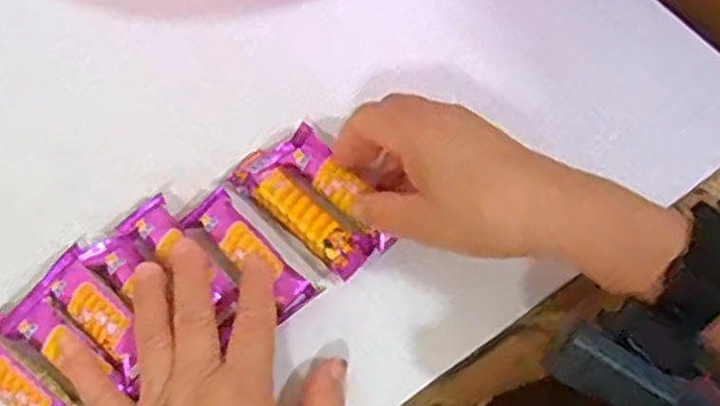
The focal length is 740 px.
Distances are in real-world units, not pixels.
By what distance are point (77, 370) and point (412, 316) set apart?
0.579 feet

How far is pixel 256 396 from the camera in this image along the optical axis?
0.346 meters

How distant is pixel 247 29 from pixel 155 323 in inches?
8.74

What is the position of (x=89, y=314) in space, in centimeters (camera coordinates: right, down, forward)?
(-13.8, 5.7, 36.8)

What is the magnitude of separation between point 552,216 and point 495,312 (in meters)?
0.086

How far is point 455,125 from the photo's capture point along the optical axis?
376 mm

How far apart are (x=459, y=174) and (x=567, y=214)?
0.168 ft

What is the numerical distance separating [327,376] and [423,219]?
0.305ft

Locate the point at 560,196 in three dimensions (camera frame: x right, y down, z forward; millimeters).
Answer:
(91, -3, 349)

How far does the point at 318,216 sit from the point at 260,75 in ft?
0.431

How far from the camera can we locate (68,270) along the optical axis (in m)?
0.385

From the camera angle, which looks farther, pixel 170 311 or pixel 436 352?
pixel 436 352

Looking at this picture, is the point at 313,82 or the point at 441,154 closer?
the point at 441,154

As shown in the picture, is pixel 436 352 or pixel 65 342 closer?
pixel 65 342

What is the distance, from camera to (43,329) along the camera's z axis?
36.3 cm

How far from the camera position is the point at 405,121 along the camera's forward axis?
15.07 inches

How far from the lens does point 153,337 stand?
35.4 centimetres

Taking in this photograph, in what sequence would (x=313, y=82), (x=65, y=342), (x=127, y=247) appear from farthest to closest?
(x=313, y=82)
(x=127, y=247)
(x=65, y=342)

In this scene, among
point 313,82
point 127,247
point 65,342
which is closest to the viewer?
point 65,342

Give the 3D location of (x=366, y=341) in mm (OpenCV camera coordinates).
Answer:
(3, 74, 397)

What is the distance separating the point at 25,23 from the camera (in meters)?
0.468

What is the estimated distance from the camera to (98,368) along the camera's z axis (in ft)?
1.149

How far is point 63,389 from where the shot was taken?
36.0 centimetres
